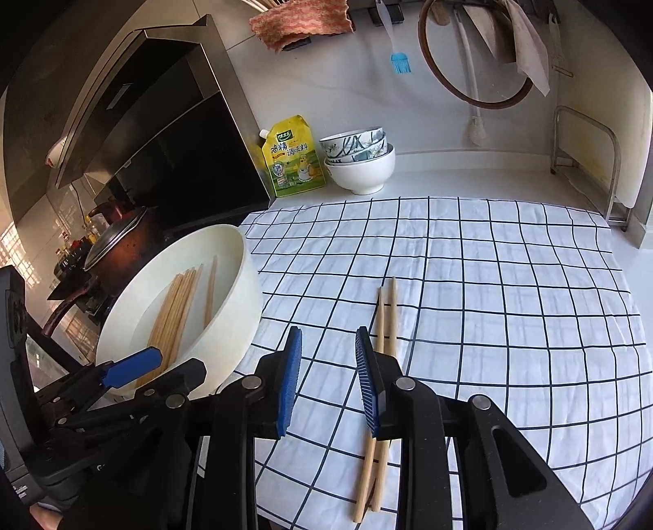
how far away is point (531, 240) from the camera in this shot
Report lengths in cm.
25.5 cm
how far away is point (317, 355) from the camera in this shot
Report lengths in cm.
24.5 cm
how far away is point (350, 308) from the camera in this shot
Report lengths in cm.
27.5 cm
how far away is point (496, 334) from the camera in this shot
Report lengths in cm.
19.7 cm
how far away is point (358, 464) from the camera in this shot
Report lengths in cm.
15.7 cm
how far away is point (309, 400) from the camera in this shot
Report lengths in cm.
21.2 cm
